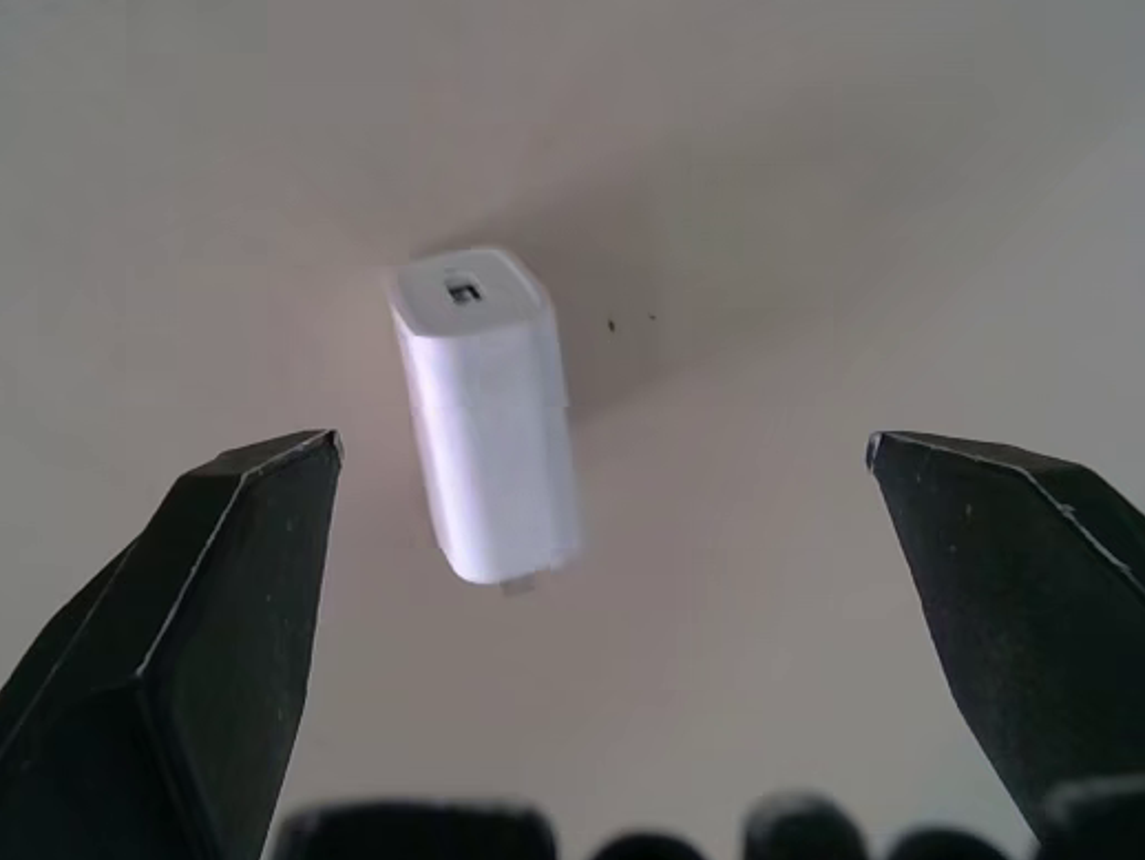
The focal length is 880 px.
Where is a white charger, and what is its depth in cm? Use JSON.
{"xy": [474, 317], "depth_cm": 13.8}
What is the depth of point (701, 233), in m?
0.180
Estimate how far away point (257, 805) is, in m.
0.075
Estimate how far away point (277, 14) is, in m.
0.135
